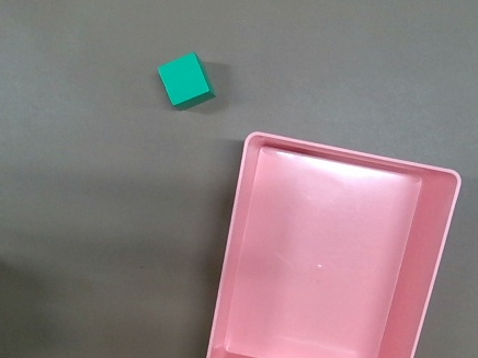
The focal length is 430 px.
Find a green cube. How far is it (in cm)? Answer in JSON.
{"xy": [184, 78], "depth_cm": 50.5}
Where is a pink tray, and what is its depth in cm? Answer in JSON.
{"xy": [338, 231], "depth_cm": 57.5}
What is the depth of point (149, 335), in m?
0.615
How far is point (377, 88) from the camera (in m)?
0.542
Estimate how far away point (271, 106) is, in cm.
55.2
